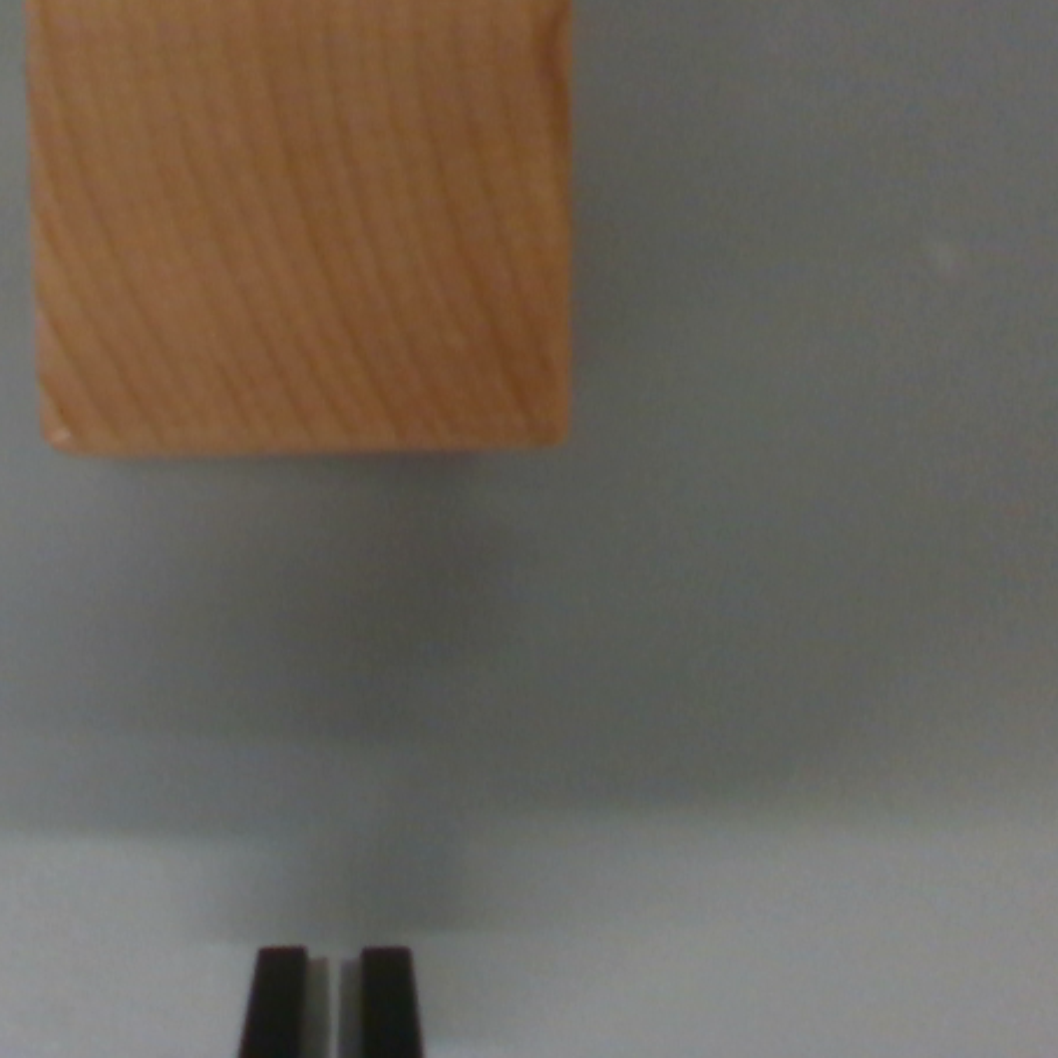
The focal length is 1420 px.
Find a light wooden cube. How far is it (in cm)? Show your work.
Position in the image: (300, 181)
Opposite edges: (31, 197), (568, 197)
Span in pixels = 568 - 31 = 537 px
Real span ≈ 4.3 cm
Distance from the camera = focal length * real span / span in pixels = 1420 * 4.3 / 537 = 11.4 cm
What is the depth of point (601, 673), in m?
0.162
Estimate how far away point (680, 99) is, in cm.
16.0
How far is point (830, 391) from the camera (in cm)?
16.2
